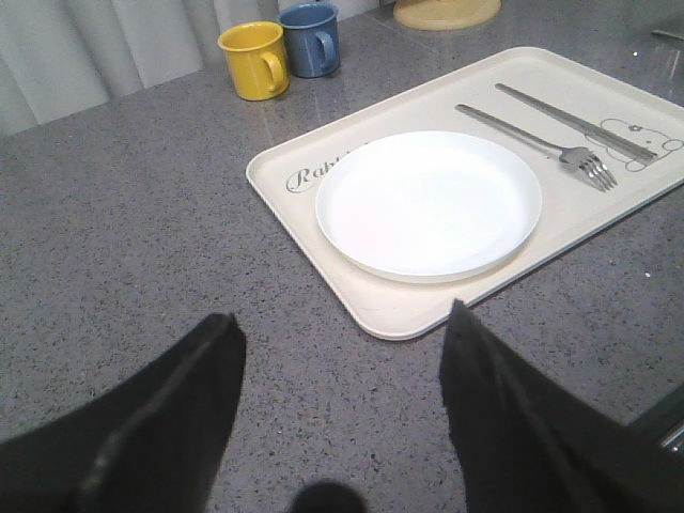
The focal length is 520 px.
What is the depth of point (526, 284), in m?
0.38
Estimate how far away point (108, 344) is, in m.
0.39
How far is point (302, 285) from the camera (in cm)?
40.2
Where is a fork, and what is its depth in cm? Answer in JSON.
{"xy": [583, 159], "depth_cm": 45.5}
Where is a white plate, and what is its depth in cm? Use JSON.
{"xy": [421, 207], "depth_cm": 44.4}
